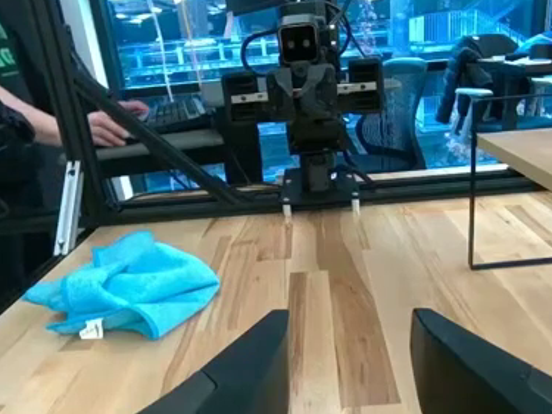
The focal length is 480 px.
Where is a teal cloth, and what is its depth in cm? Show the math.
Pixel: (146, 285)
Endpoints: (62, 334), (188, 253)
Apparent size = √((188 − 62)² + (334 − 253)²) = 150 px
Real size ≈ 14.5 cm
Depth = focal length × real size / apparent size = 480 × 14.5 / 150 = 46.4 cm
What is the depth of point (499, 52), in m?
3.127
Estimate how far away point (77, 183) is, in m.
0.727
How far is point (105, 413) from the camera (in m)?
0.362
